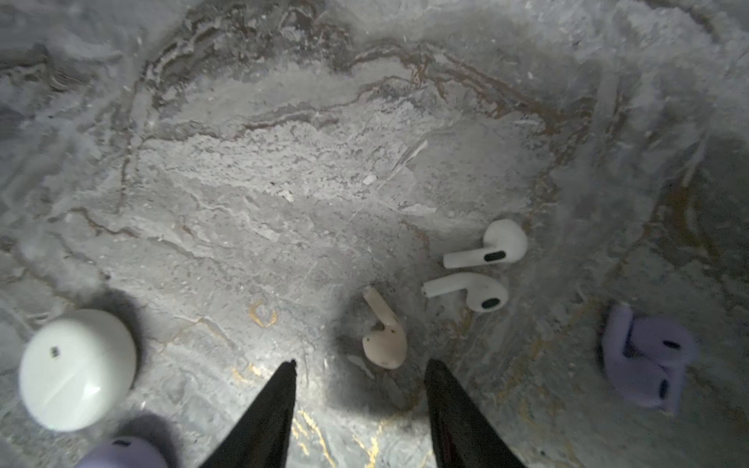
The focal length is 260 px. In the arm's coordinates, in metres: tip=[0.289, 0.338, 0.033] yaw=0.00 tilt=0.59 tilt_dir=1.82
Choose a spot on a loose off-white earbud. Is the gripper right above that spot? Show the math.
Loose off-white earbud: at (384, 340)
Where the gripper would land: (366, 353)
Error right in the image ≈ 0.009 m
Error up in the image ≈ 0.009 m
Image right, in the arm's axes = (cos(yaw), sin(yaw)) = (cos(0.00), sin(0.00)) = (1.000, 0.000)
Image up, in the arm's axes = (-sin(yaw), cos(yaw)) = (0.000, 1.000)
Move = error right × image right + error up × image up = 0.009 × (1.000, 0.000) + 0.009 × (0.000, 1.000) = (0.009, 0.009) m
New position = tip + move = (0.289, 0.338) + (0.009, 0.009) = (0.298, 0.347) m
Length of the move = √(0.009² + 0.009²) = 0.013 m
Lined up (within 0.02 m)? 0.013 < 0.02, so yes
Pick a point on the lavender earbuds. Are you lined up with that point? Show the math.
Lavender earbuds: at (644, 356)
Where the gripper would land: (366, 353)
Error right in the image ≈ 0.103 m
Error up in the image ≈ 0.006 m
Image right, in the arm's axes = (cos(yaw), sin(yaw)) = (cos(0.00), sin(0.00)) = (1.000, 0.000)
Image up, in the arm's axes = (-sin(yaw), cos(yaw)) = (0.000, 1.000)
Move = error right × image right + error up × image up = 0.103 × (1.000, 0.000) + 0.006 × (0.000, 1.000) = (0.103, 0.006) m
New position = tip + move = (0.289, 0.338) + (0.103, 0.006) = (0.392, 0.344) m
Length of the move = √(0.103² + 0.006²) = 0.103 m
Lined up (within 0.02 m)? 0.103 ≥ 0.02, so no
